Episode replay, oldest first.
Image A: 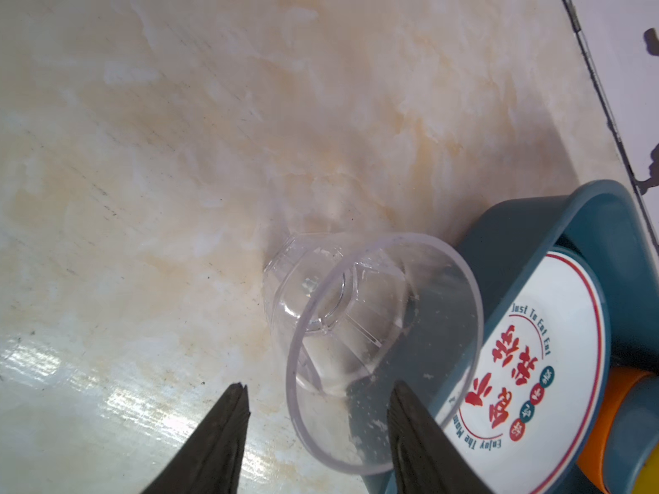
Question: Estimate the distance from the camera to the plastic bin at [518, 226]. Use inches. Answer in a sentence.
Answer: Looking through the camera, the plastic bin at [518, 226] is about 6.8 inches away.

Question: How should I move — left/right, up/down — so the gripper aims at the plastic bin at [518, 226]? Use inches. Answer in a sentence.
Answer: To point right at the plastic bin at [518, 226], I need to shift 5.1 inches right and 0.7 inches up.

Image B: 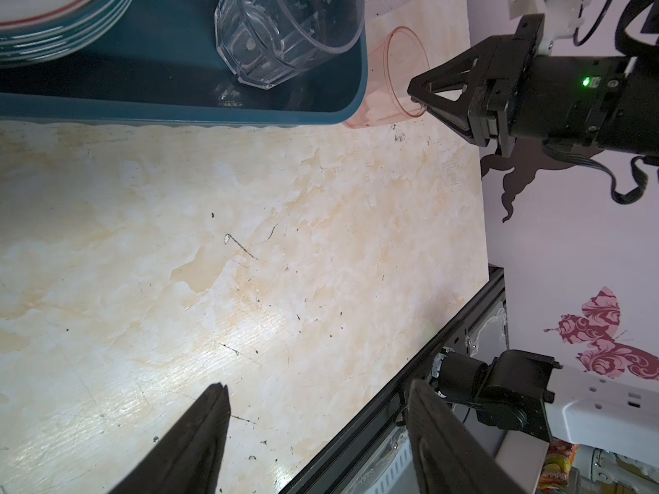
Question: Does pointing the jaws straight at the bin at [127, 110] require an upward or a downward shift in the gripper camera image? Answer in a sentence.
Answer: In the wrist camera image, pointing straight at the bin at [127, 110] requires the gripper to move up.

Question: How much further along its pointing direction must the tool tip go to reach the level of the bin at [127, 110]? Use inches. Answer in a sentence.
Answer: Along the tool axis, the bin at [127, 110] sits beyond the tool tip by 3.0 inches.

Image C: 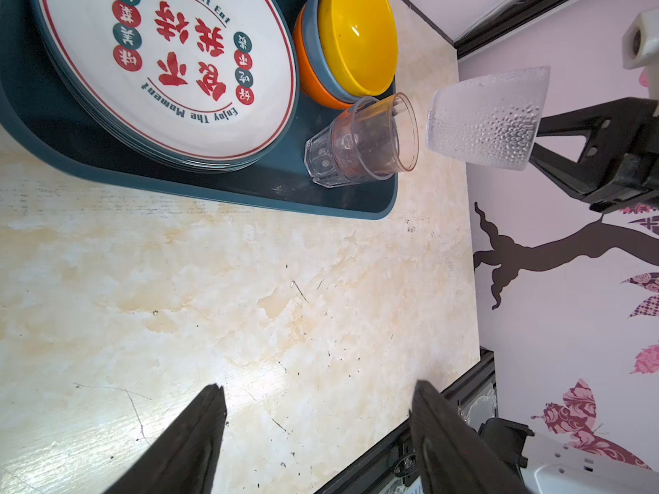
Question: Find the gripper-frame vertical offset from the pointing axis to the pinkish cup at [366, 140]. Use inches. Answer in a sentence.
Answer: From the hand camera's perspective, the pinkish cup at [366, 140] is offset from the gripper centerline by 1.8 inches up.

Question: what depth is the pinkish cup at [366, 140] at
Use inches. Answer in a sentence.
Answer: From where the picture was taken, the pinkish cup at [366, 140] is about 11.0 inches away.

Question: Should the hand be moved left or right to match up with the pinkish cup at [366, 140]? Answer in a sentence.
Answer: With respect to the fingers, the pinkish cup at [366, 140] is located on the right.

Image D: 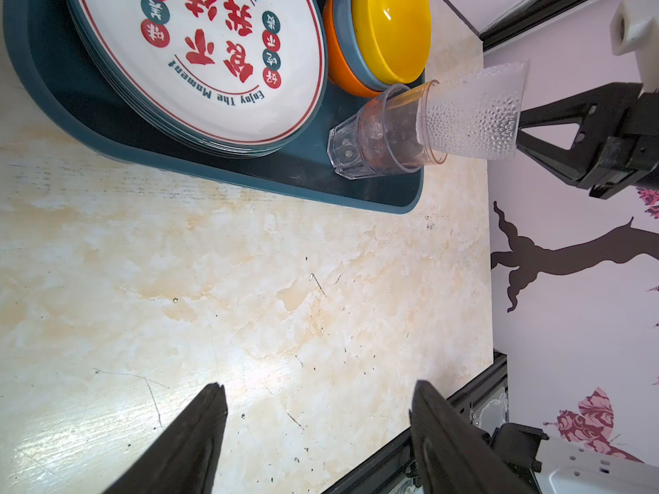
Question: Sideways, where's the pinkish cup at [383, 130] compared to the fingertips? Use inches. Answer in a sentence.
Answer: The left/right displacement of the pinkish cup at [383, 130] relative to the tool tip is 2.8 inches right.

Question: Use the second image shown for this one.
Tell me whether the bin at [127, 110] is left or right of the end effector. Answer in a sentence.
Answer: For alignment with the bin at [127, 110], the direction of travel is left.

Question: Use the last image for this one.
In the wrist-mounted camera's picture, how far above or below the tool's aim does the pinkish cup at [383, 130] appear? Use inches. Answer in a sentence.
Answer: The end-effector-frame vertical offset from the gripper line to the pinkish cup at [383, 130] comes out to 2.1 inches up.

